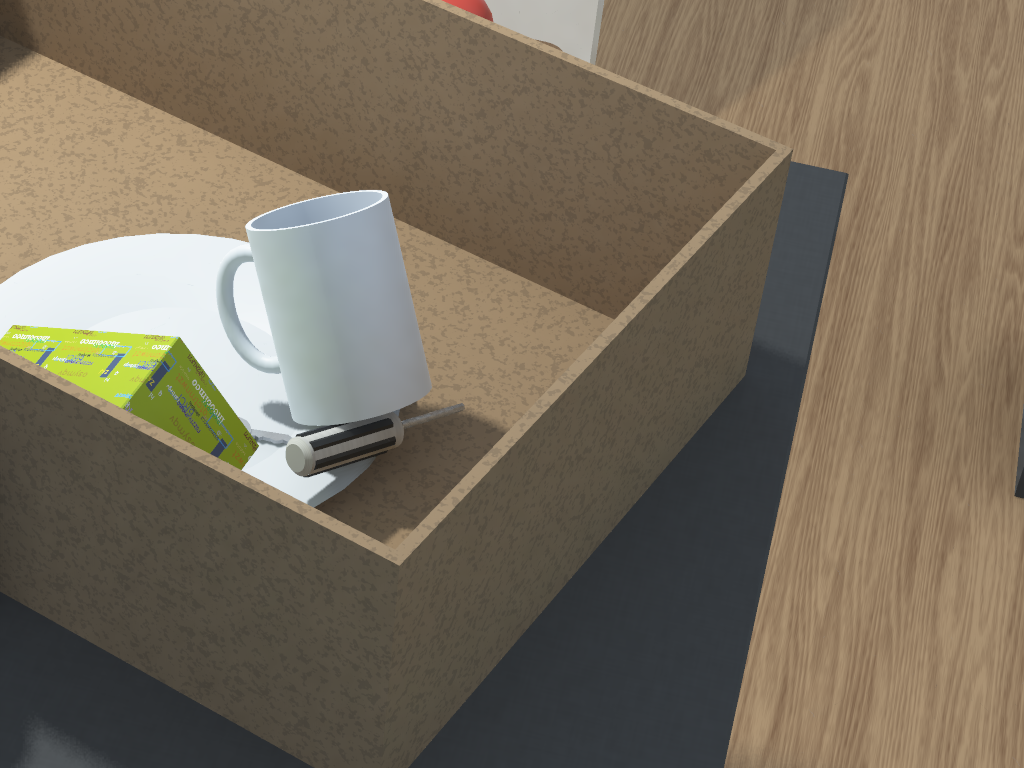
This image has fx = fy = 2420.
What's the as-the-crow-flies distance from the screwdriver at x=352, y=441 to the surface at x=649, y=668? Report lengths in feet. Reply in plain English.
A string stretched from the screwdriver at x=352, y=441 to the surface at x=649, y=668 would measure 0.7 ft.
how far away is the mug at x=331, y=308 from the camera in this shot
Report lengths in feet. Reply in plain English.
The mug at x=331, y=308 is at a depth of 4.3 ft.
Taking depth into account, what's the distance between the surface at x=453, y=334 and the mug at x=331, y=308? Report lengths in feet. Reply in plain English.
From the surface at x=453, y=334 to the mug at x=331, y=308 it is 0.6 ft.
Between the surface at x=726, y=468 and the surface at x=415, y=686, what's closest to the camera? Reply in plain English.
Between the surface at x=726, y=468 and the surface at x=415, y=686, the one more in the foreground is the surface at x=415, y=686.
